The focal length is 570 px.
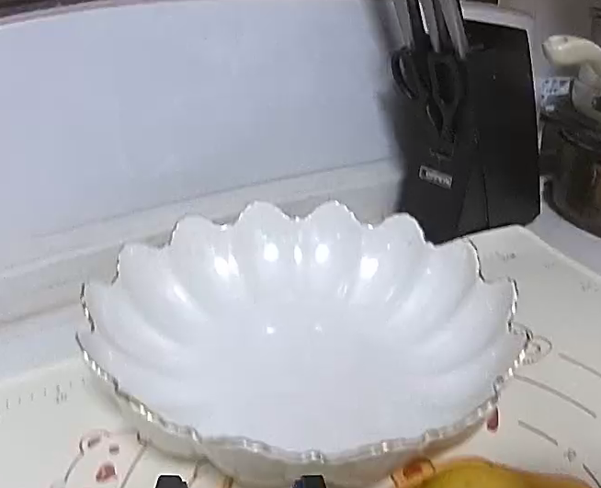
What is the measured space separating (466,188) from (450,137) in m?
0.053

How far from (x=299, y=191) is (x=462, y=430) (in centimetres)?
36.8

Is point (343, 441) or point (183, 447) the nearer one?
point (183, 447)

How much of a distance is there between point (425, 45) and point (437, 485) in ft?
1.366

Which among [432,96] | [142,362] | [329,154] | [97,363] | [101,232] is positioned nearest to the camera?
[97,363]

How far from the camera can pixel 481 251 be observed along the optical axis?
56.7 cm

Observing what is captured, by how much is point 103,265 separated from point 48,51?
0.194m

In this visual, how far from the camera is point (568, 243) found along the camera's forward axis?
614 mm

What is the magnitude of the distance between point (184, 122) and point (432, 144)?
9.91 inches

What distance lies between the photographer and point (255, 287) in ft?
1.488

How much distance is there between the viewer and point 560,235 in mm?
635

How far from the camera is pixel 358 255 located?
0.464 m

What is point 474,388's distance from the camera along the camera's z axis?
0.319 metres

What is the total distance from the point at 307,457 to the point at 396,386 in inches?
5.66

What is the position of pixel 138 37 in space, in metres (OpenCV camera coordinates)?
(-0.129, -0.178, 0.440)

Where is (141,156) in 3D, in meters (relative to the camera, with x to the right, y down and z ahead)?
(-0.137, -0.080, 0.481)

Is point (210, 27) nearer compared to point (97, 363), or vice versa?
point (97, 363)

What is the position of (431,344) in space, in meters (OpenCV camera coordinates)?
(0.096, 0.070, 0.399)

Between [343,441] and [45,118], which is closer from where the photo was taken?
[343,441]

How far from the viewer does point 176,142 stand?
0.495 m

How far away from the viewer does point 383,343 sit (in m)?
0.413

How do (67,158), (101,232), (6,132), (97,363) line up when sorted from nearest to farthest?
(97,363) < (6,132) < (67,158) < (101,232)

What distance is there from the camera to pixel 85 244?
0.474 m
